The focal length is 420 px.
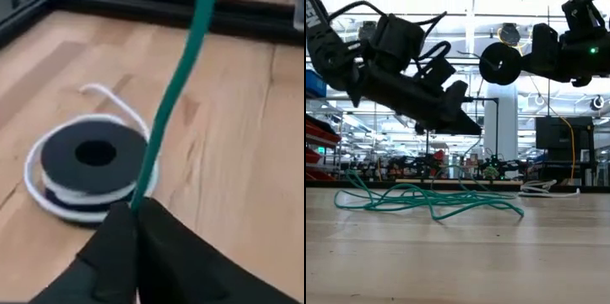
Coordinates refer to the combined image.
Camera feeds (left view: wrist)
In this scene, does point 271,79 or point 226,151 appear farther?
point 271,79

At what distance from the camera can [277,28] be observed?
46.7 cm

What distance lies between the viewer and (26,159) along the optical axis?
0.937ft

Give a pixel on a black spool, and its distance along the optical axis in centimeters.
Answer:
(90, 166), 24.8 centimeters

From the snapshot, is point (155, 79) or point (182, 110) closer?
point (182, 110)

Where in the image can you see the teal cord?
(157,135)

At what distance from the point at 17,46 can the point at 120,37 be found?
0.114 meters

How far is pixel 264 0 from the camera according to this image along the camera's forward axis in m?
0.567

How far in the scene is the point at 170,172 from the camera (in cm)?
30.1

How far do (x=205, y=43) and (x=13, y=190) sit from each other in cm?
28.5

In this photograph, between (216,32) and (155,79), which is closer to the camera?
(155,79)

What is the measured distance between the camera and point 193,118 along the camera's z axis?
354 mm

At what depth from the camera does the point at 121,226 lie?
8.8cm

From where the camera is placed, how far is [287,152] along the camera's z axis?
327mm

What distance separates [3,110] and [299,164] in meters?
0.235

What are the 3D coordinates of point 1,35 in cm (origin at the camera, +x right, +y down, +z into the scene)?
(-16.0, -12.4, 43.1)

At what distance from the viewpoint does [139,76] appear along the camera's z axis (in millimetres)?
404

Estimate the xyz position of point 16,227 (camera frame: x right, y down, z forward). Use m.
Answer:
(-0.083, 0.046, 0.249)

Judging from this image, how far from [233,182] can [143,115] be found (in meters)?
0.098
